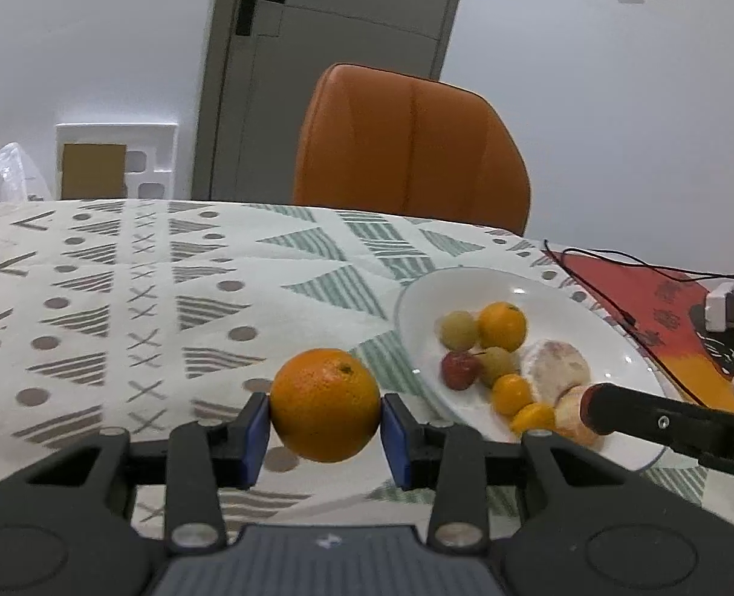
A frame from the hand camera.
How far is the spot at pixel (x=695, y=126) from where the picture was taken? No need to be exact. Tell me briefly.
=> Roughly 700 millimeters.
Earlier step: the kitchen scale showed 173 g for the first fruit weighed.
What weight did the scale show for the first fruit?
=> The scale showed 173 g.
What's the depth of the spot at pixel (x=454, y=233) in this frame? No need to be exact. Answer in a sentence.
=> The spot at pixel (x=454, y=233) sits about 512 millimeters away.
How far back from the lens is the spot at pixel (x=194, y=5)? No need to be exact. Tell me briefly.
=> Roughly 1186 millimeters.
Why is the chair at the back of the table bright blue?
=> It's not blue; it's orange-brown.
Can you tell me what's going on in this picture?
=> A gripper holds a round orange fruit above a table with a patterned cloth, with a white plate of small round items beside it and a chair behind.
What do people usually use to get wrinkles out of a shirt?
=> An iron
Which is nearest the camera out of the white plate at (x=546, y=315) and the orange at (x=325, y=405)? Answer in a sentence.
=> It looks like the orange is nearer.
